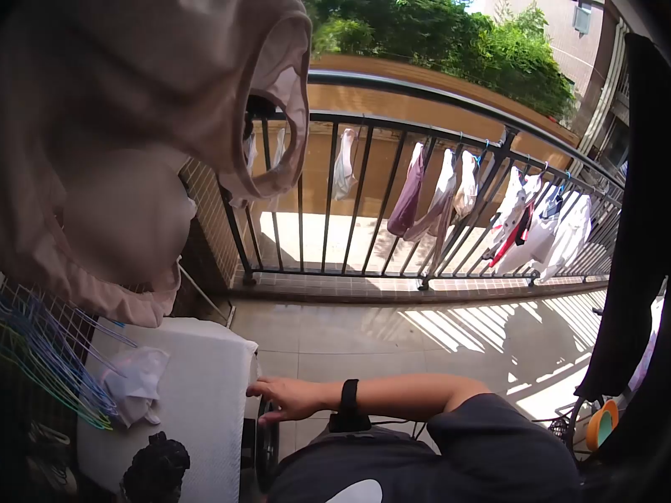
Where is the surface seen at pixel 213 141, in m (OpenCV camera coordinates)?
(-0.080, -0.073, 0.145)

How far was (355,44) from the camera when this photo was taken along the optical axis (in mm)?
2965

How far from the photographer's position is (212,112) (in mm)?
130

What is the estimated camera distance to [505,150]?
0.844m

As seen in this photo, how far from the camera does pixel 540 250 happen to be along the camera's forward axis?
1.083 m

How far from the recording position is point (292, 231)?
2.658 metres

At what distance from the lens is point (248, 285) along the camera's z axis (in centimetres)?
159.9

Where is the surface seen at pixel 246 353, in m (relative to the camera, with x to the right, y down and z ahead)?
(-0.234, 0.272, 0.613)

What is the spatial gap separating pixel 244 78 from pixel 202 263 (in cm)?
145.9

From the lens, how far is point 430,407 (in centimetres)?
31.6

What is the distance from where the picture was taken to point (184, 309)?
1.337 m

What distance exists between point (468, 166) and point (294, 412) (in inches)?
45.14

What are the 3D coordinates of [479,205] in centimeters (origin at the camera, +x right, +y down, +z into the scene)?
(70.5, -21.9, 109.9)

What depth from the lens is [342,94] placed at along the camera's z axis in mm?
3688

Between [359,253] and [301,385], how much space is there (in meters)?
1.505
